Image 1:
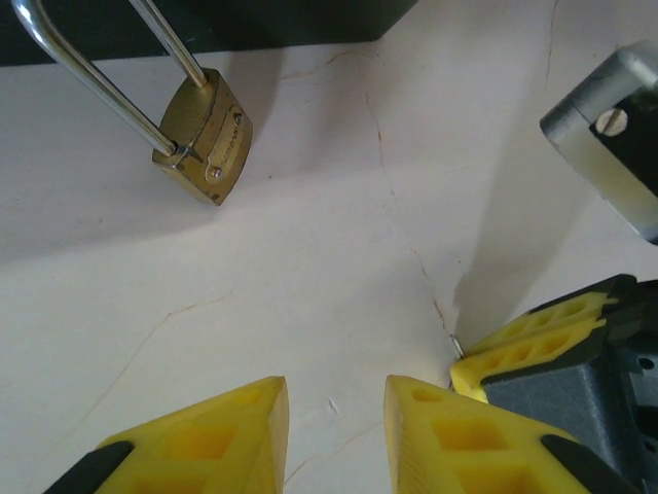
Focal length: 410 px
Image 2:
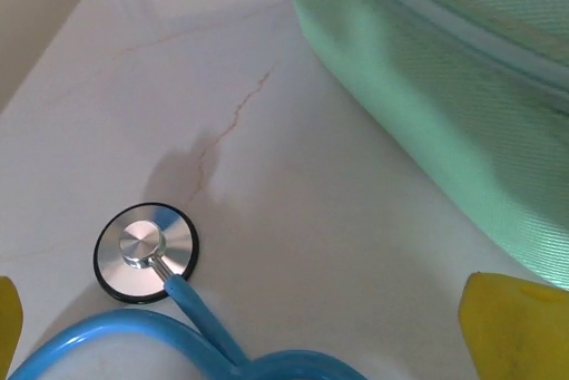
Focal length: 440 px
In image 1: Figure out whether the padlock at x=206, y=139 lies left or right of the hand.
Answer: left
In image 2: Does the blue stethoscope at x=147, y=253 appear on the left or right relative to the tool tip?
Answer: left
